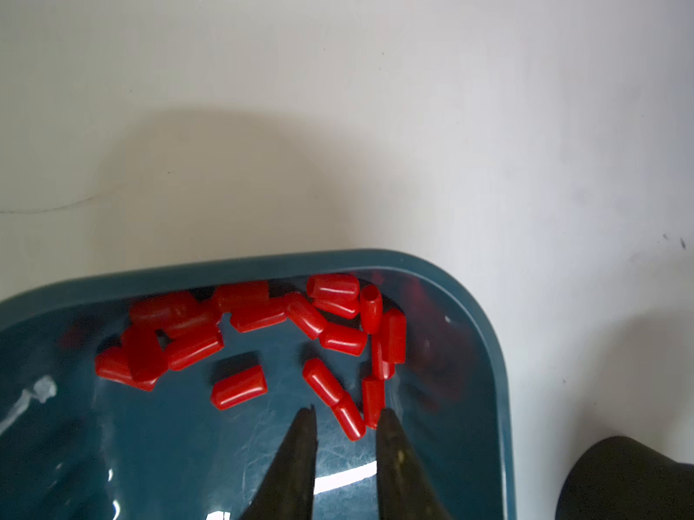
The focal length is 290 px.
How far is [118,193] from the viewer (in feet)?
0.410

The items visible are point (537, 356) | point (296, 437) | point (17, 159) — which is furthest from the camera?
point (537, 356)

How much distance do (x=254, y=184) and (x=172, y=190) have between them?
0.036 meters

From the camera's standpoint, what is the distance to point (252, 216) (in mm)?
140

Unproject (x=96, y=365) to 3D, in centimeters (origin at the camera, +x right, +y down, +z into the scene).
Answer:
(-9.7, 3.8, 11.2)

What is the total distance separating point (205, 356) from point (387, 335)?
82mm

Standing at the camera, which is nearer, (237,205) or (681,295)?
(237,205)

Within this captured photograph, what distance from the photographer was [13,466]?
91mm

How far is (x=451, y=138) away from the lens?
0.166 meters

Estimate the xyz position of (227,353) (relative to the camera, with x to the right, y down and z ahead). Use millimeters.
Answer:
(-56, 41, 135)

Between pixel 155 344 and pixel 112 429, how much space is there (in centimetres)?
4.2

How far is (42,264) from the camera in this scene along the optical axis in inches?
4.65

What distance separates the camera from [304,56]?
0.144m

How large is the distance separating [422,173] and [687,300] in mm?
239

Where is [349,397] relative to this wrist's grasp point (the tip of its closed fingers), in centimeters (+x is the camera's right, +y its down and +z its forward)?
(0.1, 1.5, 5.2)

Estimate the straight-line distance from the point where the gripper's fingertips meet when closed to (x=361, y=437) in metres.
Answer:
0.066

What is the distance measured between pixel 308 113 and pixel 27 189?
12.1 centimetres

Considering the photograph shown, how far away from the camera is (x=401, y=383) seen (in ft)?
0.499

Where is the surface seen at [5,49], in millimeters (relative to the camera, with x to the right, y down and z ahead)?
(-135, -78, 115)

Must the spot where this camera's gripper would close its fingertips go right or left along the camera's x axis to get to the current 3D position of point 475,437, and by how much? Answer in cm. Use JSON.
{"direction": "right", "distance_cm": 4.8}

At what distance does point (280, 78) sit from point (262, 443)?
167 mm

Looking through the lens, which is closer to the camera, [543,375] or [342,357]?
[342,357]

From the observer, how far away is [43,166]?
11.8cm

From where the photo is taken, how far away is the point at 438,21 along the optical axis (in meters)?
0.162

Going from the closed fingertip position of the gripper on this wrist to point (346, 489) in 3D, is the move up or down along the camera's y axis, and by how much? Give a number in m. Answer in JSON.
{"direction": "down", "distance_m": 0.064}

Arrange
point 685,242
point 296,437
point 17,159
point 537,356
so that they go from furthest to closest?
1. point 685,242
2. point 537,356
3. point 17,159
4. point 296,437

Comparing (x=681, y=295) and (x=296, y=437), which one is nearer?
(x=296, y=437)
